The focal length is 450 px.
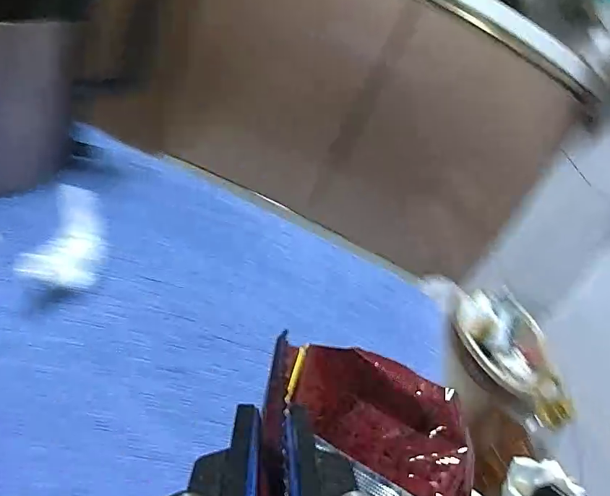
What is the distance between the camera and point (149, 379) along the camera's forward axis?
268 mm

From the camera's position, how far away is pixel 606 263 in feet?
2.631

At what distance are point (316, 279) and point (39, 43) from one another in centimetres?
31.9

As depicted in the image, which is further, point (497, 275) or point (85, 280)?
point (497, 275)

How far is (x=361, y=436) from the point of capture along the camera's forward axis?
0.126 meters

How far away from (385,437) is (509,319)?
831 mm

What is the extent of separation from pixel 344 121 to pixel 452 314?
1.653 feet

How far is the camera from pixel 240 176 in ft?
3.825

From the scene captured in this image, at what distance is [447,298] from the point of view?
89.0 cm

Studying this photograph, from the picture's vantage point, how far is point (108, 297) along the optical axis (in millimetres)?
304

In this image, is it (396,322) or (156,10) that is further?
(396,322)

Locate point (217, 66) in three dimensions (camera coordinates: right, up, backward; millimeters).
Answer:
(-205, 448, -1005)

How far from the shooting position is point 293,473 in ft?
0.285

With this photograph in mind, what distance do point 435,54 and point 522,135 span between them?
10.72 inches

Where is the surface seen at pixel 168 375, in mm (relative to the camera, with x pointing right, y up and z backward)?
(-90, -84, -276)

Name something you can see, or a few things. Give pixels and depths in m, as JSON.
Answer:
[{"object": "dark metal kettle", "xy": [12, 103], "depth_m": 0.292}, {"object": "blue mat", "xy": [149, 364], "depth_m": 0.277}, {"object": "white plastic scrap", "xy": [66, 248], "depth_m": 0.285}]

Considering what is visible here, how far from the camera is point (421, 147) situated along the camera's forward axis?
100.7cm

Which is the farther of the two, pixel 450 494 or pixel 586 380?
pixel 586 380
